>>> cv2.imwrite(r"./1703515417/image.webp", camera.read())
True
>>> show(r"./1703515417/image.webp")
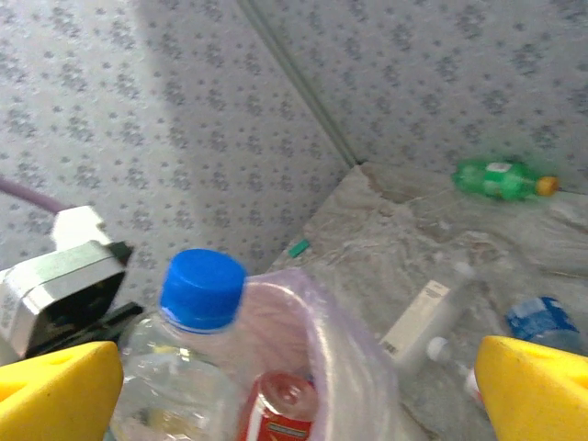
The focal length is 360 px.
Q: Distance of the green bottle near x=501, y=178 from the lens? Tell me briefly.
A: The depth of the green bottle near x=501, y=178 is 57.5 centimetres.
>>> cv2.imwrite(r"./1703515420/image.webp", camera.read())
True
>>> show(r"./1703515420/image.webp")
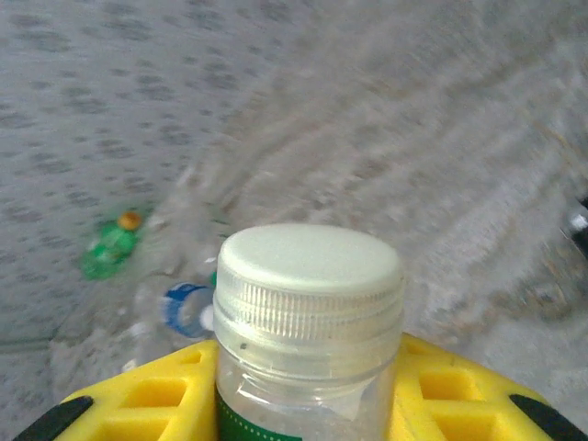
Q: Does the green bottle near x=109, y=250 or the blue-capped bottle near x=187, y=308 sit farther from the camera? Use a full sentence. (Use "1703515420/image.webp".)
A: Comparing the green bottle near x=109, y=250 with the blue-capped bottle near x=187, y=308, the object at greater depth is the green bottle.
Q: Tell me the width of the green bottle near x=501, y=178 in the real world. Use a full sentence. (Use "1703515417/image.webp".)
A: Side to side, the width of the green bottle near x=501, y=178 is about 6.6 centimetres.
